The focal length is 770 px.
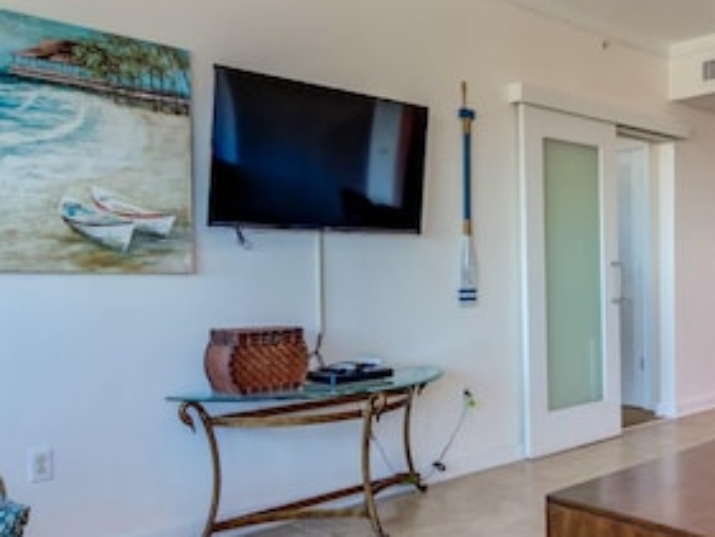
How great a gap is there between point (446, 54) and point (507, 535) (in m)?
2.47

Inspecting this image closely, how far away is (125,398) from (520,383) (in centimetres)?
214

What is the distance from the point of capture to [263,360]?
316 centimetres

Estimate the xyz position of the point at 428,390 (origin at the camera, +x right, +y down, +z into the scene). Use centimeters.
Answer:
(39, 64, 400)

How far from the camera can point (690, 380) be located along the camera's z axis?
17.6 ft

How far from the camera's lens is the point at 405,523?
11.2 feet

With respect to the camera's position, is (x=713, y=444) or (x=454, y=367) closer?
(x=713, y=444)

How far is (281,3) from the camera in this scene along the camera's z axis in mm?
3612

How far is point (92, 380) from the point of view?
313cm

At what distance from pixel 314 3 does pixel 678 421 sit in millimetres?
3644

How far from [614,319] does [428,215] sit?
5.42 ft

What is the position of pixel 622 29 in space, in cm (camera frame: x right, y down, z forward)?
(175, -159, 487)

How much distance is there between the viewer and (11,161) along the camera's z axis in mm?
2973

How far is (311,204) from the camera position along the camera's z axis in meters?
3.51

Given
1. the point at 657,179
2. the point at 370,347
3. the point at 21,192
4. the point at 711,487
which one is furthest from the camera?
the point at 657,179

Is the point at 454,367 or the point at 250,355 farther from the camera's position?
the point at 454,367

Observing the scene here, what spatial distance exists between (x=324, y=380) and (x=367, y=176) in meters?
0.99

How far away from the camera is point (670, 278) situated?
5.28 meters

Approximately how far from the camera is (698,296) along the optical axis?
543 centimetres

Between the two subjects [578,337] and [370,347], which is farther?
[578,337]

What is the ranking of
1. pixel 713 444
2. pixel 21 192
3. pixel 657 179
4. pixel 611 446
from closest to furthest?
pixel 713 444
pixel 21 192
pixel 611 446
pixel 657 179

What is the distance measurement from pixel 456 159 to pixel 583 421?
186 cm

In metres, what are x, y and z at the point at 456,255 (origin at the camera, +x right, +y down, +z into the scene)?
(0.55, -0.07, 4.11)
